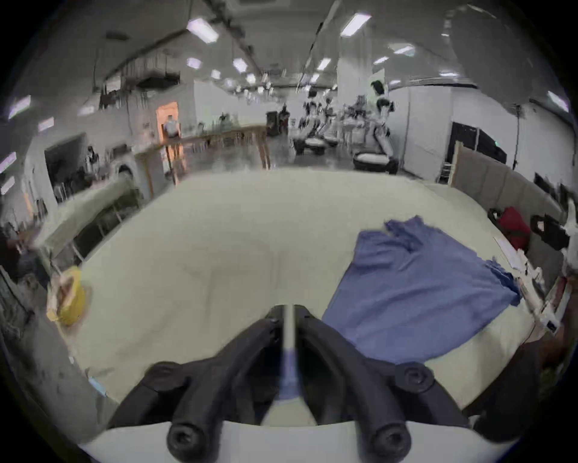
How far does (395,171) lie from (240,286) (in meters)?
2.687

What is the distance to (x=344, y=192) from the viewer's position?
633mm

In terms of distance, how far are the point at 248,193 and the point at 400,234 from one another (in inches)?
20.79

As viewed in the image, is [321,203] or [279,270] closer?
[279,270]

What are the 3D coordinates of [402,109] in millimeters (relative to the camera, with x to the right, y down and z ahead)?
(2375, -2558, 2431)

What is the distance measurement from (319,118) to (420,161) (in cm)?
222.4

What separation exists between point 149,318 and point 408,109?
4205 millimetres

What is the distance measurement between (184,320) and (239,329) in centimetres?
9.8

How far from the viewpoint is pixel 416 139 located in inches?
91.18

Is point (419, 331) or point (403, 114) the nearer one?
point (419, 331)

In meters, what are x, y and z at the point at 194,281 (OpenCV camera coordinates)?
(-0.183, 0.095, 0.288)

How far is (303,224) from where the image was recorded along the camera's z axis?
44.9 cm

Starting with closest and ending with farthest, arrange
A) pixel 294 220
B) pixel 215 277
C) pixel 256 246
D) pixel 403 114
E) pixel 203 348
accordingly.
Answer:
pixel 203 348 → pixel 215 277 → pixel 256 246 → pixel 294 220 → pixel 403 114

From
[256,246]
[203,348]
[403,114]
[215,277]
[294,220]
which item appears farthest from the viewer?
[403,114]

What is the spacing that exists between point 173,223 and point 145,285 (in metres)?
0.243

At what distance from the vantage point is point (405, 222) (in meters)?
0.444

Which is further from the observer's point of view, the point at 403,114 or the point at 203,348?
the point at 403,114

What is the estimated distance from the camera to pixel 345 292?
0.278 meters

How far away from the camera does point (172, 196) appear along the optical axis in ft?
2.120

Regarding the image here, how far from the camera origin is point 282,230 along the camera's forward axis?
424mm

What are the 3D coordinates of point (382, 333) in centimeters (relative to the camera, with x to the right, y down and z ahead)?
(14.6, 15.9, 21.2)

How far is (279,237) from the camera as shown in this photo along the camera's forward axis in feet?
1.314

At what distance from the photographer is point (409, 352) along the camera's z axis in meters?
0.177
